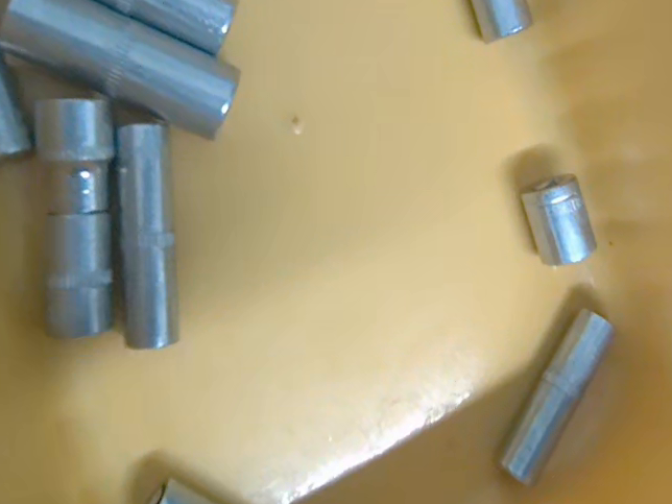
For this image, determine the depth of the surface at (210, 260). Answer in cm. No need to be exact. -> 17 cm.
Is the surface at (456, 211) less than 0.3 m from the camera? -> Yes.
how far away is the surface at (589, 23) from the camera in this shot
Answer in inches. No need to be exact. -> It's 6 in away.
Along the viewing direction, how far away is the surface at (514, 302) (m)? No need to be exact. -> I'd estimate 0.19 m.
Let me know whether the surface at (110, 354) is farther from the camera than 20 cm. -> No.
